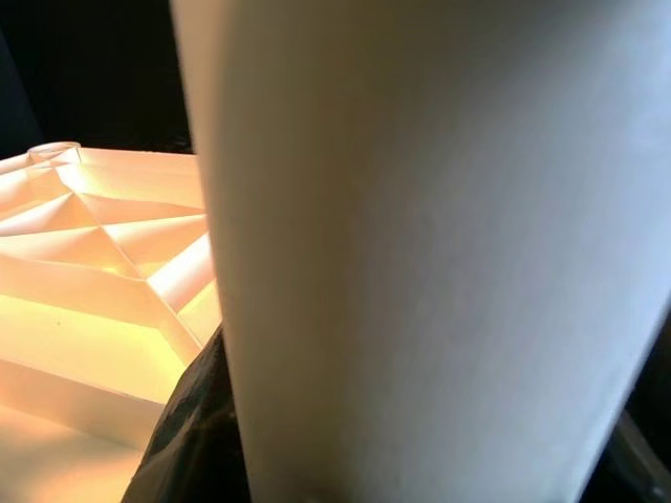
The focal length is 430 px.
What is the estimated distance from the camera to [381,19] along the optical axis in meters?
0.041

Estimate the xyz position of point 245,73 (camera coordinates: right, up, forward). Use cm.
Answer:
(-1.0, 1.9, 4.6)

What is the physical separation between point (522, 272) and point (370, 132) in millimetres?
24

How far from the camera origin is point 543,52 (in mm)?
42

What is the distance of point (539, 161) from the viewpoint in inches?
1.79

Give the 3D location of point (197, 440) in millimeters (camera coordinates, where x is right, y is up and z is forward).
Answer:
(-19, -28, 59)

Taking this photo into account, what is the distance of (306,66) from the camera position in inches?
1.72

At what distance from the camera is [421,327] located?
2.06 inches

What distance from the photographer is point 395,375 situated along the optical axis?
0.055 meters

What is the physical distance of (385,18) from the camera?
0.041 meters

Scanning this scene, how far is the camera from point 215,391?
63mm

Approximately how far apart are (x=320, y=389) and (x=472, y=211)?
31mm

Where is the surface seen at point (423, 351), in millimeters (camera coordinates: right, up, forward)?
(11, -13, 53)

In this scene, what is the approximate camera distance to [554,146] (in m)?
0.045

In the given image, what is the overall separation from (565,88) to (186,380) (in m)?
0.065

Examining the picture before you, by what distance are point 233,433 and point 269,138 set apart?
0.141ft

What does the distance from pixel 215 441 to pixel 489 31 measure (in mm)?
62
